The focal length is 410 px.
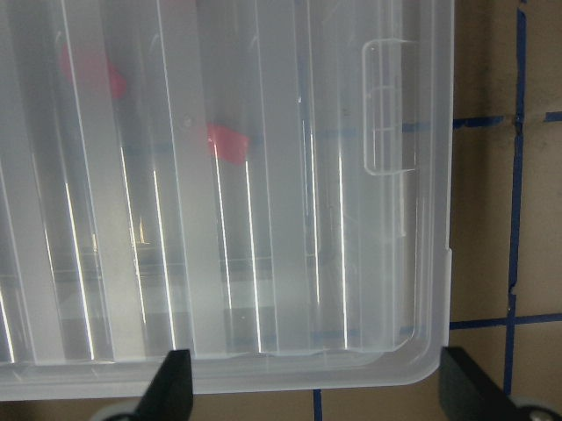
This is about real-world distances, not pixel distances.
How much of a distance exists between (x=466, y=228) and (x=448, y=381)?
1.201 feet

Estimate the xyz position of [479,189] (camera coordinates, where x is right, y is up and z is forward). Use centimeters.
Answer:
(21.9, 2.0, 45.9)

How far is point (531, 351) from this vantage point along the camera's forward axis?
1.637ft

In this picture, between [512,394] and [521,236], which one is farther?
[512,394]

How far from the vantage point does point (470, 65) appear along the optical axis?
43.3 cm

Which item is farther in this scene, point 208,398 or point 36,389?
point 208,398

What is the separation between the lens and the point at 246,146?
1.173 ft

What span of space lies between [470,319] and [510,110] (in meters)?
0.248

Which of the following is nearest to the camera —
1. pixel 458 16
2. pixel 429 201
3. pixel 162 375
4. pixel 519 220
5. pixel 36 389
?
pixel 162 375

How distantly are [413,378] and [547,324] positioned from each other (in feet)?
0.976

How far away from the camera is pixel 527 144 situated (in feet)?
1.474

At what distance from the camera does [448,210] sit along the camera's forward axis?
11.13 inches

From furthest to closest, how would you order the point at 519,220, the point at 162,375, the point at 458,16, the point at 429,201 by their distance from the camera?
the point at 519,220, the point at 458,16, the point at 429,201, the point at 162,375

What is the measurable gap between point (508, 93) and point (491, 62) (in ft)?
0.127

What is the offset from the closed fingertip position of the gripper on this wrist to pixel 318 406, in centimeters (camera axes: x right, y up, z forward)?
(2.9, -18.9, 34.8)

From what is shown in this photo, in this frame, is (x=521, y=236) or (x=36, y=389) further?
(x=521, y=236)

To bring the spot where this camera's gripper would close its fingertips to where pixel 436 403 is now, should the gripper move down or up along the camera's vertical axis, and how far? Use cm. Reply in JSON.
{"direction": "down", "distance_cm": 18.5}

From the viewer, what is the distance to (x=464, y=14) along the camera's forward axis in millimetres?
423

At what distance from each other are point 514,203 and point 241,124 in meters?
0.325

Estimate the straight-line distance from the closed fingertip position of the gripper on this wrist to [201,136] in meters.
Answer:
0.250

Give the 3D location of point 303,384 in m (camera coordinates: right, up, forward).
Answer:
(0.013, -0.135, 0.309)

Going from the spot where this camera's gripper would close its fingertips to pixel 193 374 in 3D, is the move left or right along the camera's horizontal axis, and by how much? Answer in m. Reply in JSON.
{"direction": "left", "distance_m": 0.086}

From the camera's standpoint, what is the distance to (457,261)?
0.477m

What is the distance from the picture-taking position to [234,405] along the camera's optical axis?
507mm

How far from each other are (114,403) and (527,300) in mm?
515

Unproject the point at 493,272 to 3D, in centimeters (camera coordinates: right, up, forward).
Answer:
(24.5, -7.6, 47.9)

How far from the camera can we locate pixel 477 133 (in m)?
0.447
